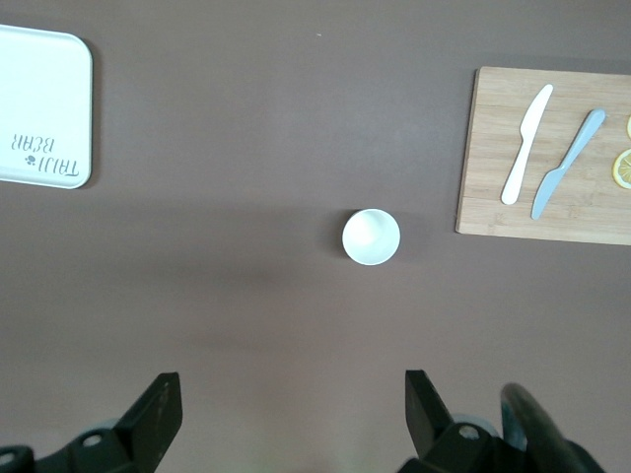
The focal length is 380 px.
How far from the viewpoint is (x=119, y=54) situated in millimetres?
552

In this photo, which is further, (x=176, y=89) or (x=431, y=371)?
(x=431, y=371)

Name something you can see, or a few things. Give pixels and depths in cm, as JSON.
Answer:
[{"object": "wooden cutting board", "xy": [494, 188], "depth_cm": 56.1}]

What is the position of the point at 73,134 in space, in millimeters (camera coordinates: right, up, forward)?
(-369, 157, 571)

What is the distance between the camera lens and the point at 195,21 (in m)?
0.54

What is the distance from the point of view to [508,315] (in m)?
0.61

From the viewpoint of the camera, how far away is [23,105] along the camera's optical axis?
566 millimetres

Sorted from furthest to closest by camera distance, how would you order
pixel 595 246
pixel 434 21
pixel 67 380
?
pixel 67 380
pixel 595 246
pixel 434 21

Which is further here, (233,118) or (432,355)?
(432,355)

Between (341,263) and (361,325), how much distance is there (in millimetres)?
109

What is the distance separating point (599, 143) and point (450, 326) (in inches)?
13.71

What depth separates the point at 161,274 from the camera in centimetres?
61.2

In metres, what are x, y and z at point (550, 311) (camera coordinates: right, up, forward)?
(0.375, -0.119, 0.609)

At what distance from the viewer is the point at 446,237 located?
23.28 inches

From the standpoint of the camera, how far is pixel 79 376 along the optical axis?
2.128 feet

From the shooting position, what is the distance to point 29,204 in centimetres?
59.6

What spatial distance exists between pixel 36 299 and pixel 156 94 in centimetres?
39.2

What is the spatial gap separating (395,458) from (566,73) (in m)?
0.67
